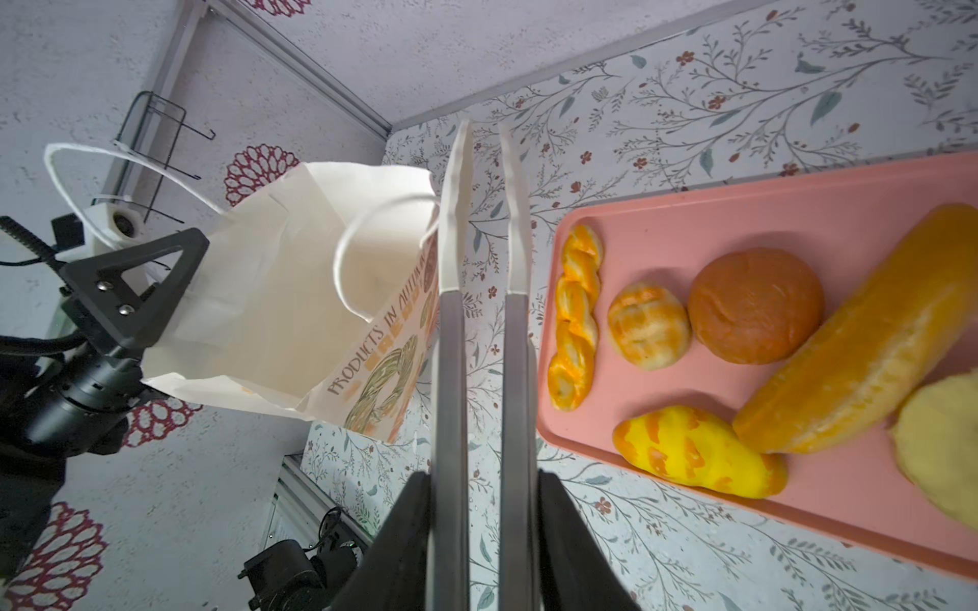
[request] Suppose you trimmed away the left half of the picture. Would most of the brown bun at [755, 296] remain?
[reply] Yes.
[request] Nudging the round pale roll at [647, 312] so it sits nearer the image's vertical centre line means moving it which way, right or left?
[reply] Left.
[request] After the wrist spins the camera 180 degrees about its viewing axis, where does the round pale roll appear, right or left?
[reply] Left.
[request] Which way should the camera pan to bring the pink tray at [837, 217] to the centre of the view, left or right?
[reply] Right.
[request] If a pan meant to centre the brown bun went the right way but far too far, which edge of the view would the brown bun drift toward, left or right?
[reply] Left.
